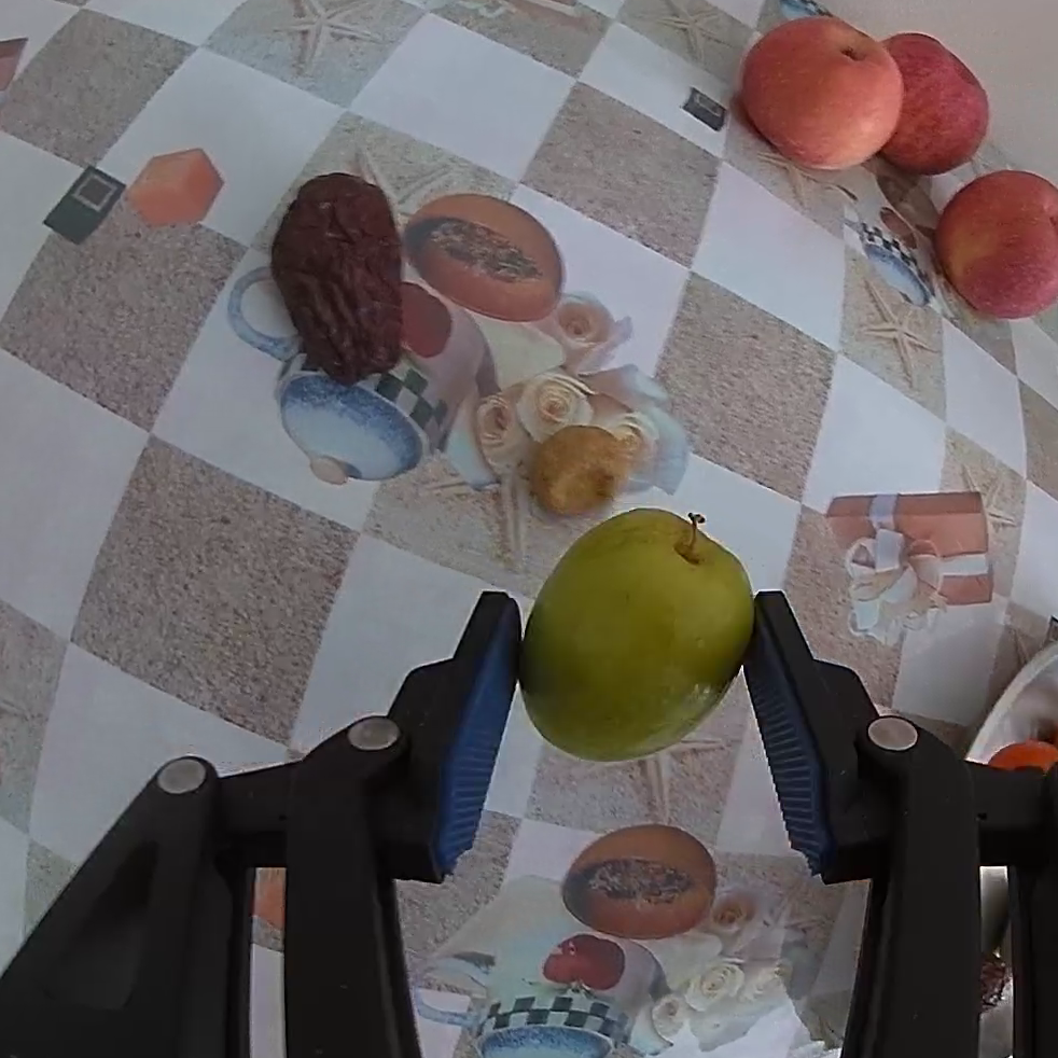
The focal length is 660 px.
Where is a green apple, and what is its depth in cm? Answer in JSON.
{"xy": [636, 636], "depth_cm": 10.4}
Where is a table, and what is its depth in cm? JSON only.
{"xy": [72, 453], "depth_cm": 13.2}
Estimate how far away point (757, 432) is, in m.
0.23
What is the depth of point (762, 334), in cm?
23.3
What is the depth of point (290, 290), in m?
0.15
